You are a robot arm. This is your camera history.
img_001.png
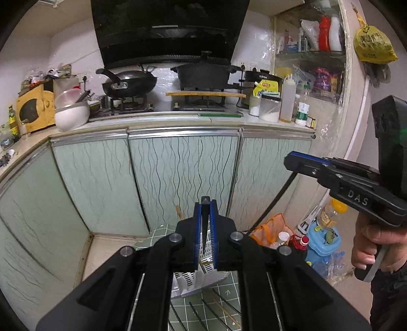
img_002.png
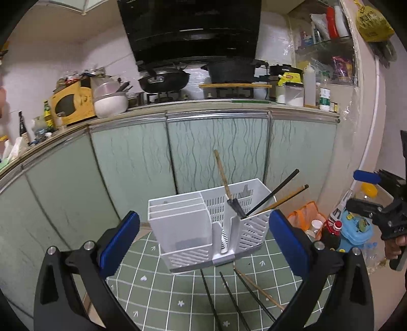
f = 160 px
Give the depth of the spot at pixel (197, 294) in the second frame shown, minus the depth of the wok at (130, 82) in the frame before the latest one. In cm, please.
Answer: -32.5 centimeters
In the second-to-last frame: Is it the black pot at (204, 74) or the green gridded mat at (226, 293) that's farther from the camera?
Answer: the black pot
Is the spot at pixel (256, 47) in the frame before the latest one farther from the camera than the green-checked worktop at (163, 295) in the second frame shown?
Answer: yes
